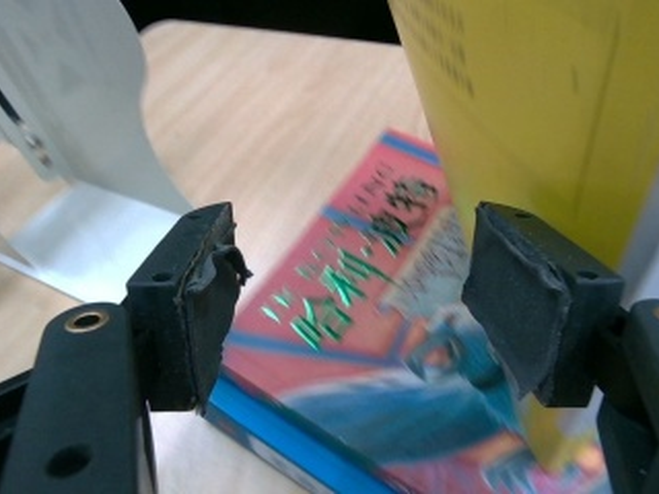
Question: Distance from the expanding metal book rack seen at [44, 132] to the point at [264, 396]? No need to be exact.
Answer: 265 millimetres.

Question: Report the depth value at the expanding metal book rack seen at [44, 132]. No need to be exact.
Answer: 315 millimetres.

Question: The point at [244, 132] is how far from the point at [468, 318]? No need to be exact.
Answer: 259 millimetres.

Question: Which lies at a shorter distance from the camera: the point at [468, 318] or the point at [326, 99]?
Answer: The point at [468, 318].

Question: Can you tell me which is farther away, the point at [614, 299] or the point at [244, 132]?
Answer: The point at [244, 132].

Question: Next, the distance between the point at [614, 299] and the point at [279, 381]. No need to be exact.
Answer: 136 millimetres.

